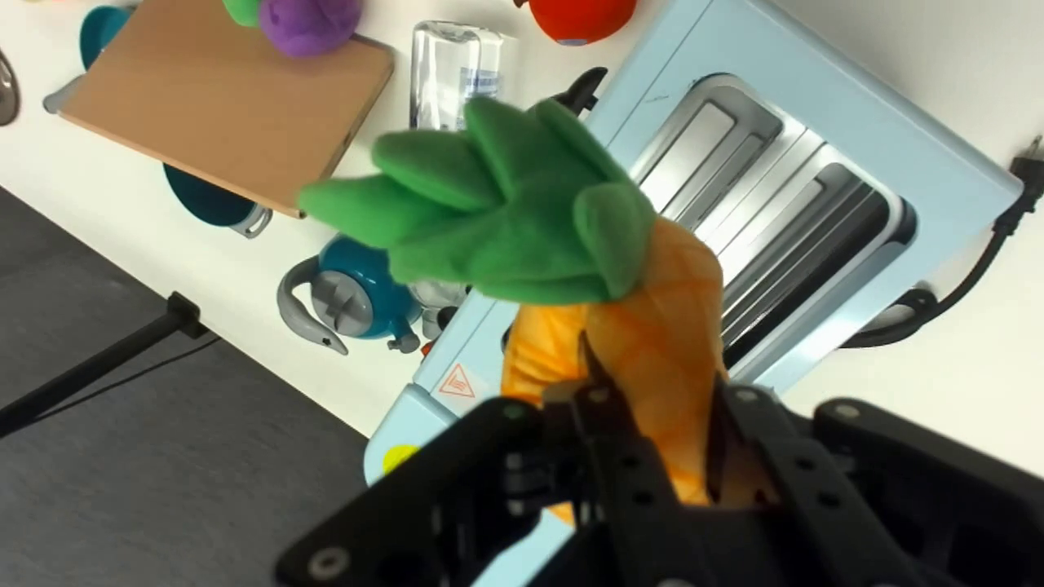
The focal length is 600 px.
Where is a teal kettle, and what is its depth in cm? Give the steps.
Location: (368, 308)
Opposite edges: (287, 274), (412, 322)
Size in the image = sqrt((412 - 287)^2 + (322 - 274)^2) = 134 px
Real size: about 13.0 cm
Distance = focal length * real size / size in the image = 600 * 13.0 / 134 = 58.2 cm
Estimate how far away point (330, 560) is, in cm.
8.4
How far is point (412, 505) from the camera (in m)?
0.094
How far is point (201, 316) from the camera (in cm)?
78.6
